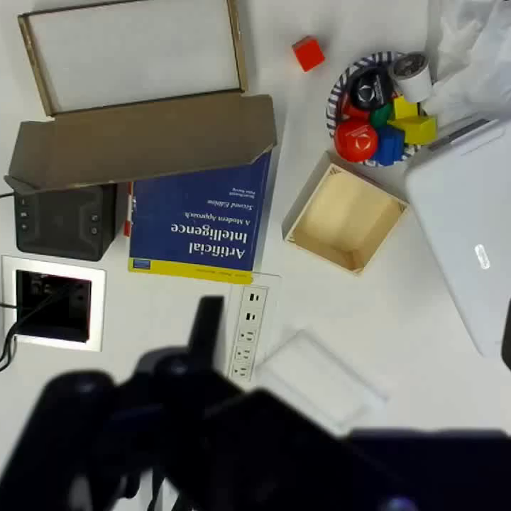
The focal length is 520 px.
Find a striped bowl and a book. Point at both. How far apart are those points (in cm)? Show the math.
Striped bowl: pixel (332, 114), depth ~ 69.9 cm
Book: pixel (195, 213), depth ~ 74.4 cm
Difference in the image plane ~ 22.9 cm
Depth difference = 74.4 - 69.9 = 4.5 cm
Total distance = sqrt(difference in the image plane**2 + depth difference**2) = sqrt(22.9**2 + 4.5**2) = 23.3 cm
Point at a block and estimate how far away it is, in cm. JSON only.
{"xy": [309, 53], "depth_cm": 64.5}
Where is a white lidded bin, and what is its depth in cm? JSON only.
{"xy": [502, 219], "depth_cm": 68.3}
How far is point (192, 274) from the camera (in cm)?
78.7
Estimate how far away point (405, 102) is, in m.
0.685
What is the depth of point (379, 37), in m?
0.688
